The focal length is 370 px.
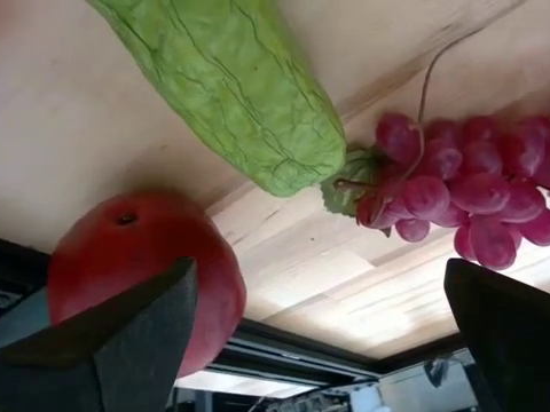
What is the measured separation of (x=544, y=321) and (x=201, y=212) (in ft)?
0.435

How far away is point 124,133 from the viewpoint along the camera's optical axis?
0.491 ft

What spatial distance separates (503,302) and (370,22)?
9.8cm

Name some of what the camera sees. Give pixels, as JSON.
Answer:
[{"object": "red fruit", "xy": [135, 275]}]

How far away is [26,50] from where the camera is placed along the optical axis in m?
0.120

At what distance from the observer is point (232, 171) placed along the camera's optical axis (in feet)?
0.572

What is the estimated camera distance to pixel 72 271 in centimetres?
13.7

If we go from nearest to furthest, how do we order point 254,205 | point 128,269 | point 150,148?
1. point 128,269
2. point 150,148
3. point 254,205

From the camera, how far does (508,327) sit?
3.09 inches

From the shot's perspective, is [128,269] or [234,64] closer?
[234,64]

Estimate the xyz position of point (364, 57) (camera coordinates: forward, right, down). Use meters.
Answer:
(0.137, 0.034, -0.055)

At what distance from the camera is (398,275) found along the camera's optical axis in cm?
28.9

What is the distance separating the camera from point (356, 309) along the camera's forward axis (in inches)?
13.13

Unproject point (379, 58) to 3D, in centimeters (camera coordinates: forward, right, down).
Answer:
(13.8, 3.9, -5.5)

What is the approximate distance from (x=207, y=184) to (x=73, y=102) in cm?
6.5

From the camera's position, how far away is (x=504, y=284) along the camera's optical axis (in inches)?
3.26

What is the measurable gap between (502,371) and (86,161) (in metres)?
0.161

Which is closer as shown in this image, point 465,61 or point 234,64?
point 234,64
